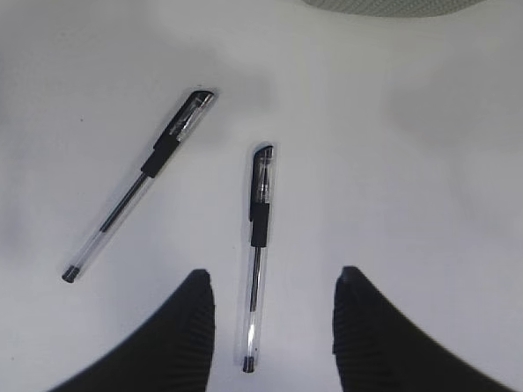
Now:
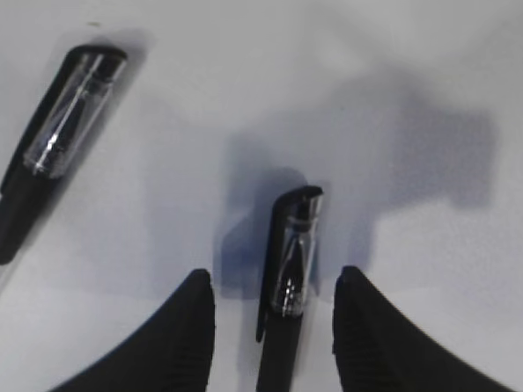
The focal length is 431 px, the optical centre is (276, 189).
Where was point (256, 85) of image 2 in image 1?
[259, 110]
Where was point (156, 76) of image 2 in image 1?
[221, 104]
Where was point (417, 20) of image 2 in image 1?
[317, 90]
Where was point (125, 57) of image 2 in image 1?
[213, 95]
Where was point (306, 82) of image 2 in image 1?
[278, 109]
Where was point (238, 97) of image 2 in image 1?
[252, 114]
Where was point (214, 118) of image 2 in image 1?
[242, 121]
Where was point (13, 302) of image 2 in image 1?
[145, 202]
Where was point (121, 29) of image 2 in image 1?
[210, 87]
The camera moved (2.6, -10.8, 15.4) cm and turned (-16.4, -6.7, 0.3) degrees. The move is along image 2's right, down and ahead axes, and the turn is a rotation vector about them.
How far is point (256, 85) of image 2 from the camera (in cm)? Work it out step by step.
Same point in image 1: (259, 110)
Lens distortion: small
With the camera's turn undone = (259, 110) rotated by (16.4, 6.7, -0.3) degrees = (310, -29)
Disparity in y = -29 − 85 = -114 px
Pixels from centre = -29 − 189 = -218 px
Depth = (focal length × move down − pixels from centre × move ahead) ÷ disparity = (431 × (-10.8) − (-218) × 15.4) ÷ (-114) = (-4654.8 − (-3357.2)) ÷ (-114) = -1297.6 ÷ (-114) = 11.4 cm
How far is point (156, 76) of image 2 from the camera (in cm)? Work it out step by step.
Same point in image 1: (221, 104)
Lens distortion: small
With the camera's turn undone = (221, 104) rotated by (16.4, 6.7, -0.3) degrees = (268, -34)
Disparity in x = 268 − 156 = 112 px
Pixels from centre = 268 − 276 = -8 px
Depth = (focal length × move right − pixels from centre × move ahead) ÷ disparity = (431 × 2.6 − (-8) × 15.4) ÷ 112 = (1120.6 − (-123.2)) ÷ 112 = 1243.8 ÷ 112 = 11.1 cm
